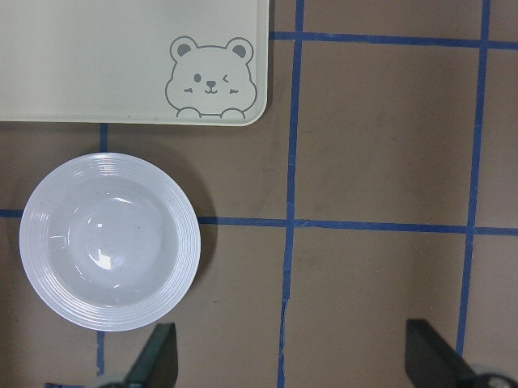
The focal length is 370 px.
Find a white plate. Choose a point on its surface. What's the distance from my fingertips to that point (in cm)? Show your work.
Where the fingertips would meet: pixel (289, 331), depth ~ 16.0 cm
White plate: pixel (110, 230), depth ~ 48.8 cm
Forward = object depth - fingertip depth = 48.8 - 16.0 = 32.8 cm
Right of the fingertips ~ -21.1 cm
Down from the fingertips ~ -0.9 cm
Total distance = sqrt(forward**2 + right**2 + down**2) = sqrt(32.8**2 + (-21.1)**2 + (-0.9)**2) = 39.0 cm
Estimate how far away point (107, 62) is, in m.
0.475
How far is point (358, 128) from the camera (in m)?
0.485
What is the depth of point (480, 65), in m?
0.480
